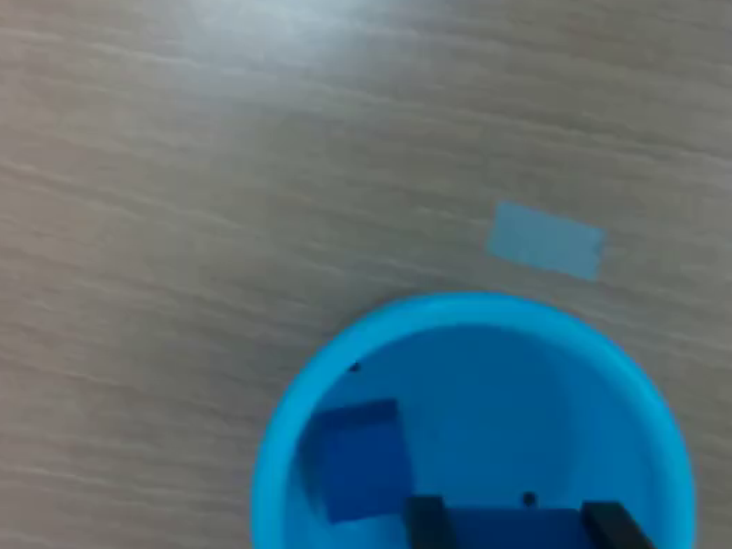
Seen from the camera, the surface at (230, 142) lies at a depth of 26.0 cm.
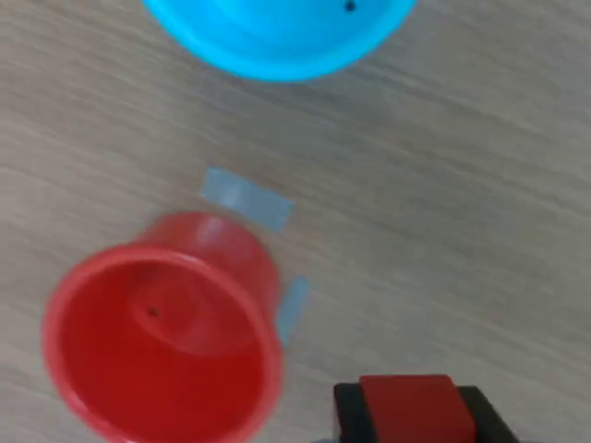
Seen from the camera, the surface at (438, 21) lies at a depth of 24.2 cm.
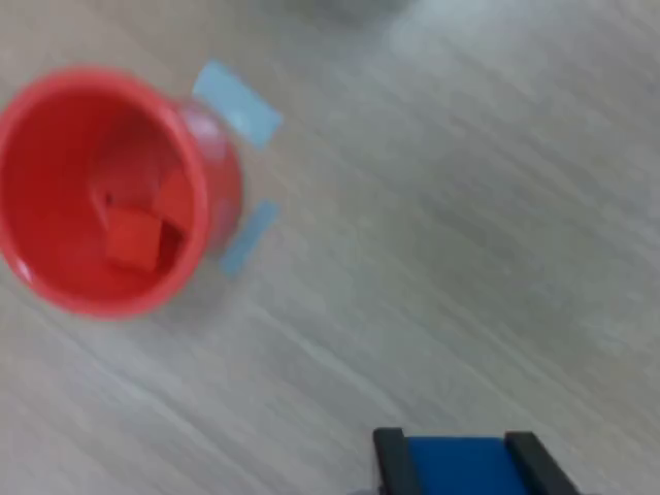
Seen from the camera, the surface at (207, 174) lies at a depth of 24.4 cm.
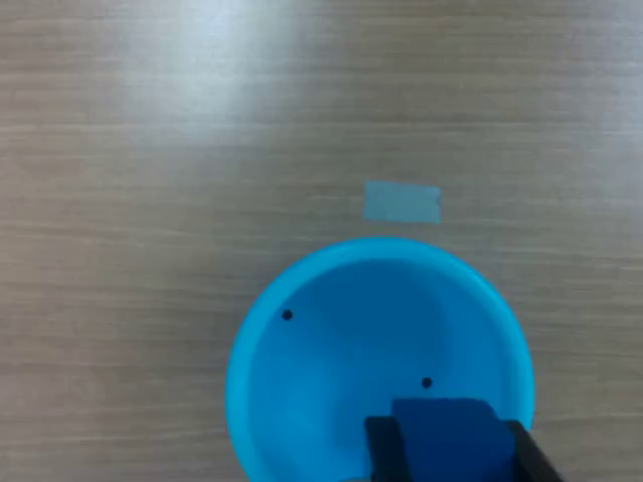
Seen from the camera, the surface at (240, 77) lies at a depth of 26.4 cm.
